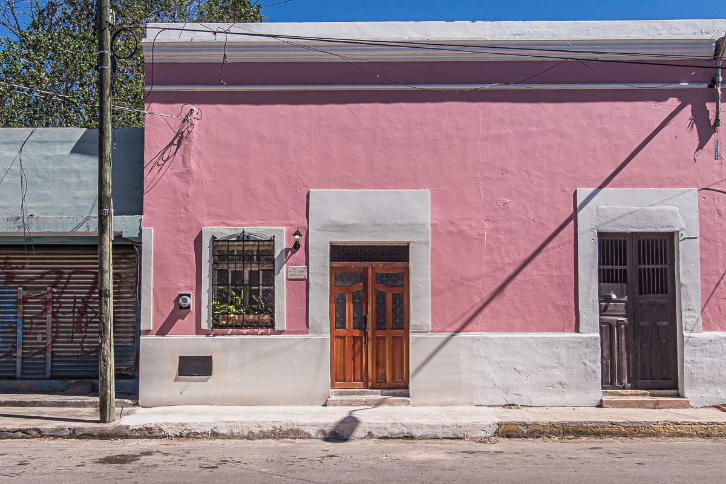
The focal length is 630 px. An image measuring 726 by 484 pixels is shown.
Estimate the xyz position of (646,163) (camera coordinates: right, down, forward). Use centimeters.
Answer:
(447, -124, 992)

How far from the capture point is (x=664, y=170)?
9922 millimetres

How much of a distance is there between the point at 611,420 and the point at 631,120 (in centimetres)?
468

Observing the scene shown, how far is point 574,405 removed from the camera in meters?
9.59

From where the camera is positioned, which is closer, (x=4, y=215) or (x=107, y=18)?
(x=107, y=18)

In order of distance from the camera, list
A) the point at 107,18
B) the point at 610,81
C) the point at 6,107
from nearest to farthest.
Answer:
the point at 107,18, the point at 610,81, the point at 6,107

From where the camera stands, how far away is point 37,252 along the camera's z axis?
10539 mm

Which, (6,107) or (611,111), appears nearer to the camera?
(611,111)

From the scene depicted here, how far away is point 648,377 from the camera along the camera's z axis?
9828mm

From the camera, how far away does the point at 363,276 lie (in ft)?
32.9

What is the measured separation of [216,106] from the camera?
10.0 meters

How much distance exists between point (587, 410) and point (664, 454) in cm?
189

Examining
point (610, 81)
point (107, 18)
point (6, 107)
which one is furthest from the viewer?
point (6, 107)

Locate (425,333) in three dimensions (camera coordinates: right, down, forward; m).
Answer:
(0.96, 1.41, 9.73)

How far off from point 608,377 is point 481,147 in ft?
13.5

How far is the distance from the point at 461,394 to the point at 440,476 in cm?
334

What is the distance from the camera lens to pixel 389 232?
9.84 meters

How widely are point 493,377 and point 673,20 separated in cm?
633

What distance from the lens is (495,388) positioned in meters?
9.62

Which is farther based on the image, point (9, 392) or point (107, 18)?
point (9, 392)

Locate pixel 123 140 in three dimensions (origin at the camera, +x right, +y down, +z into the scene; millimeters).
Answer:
(-3962, -1684, 10398)

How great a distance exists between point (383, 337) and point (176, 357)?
320cm

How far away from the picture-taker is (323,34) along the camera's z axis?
9.98m
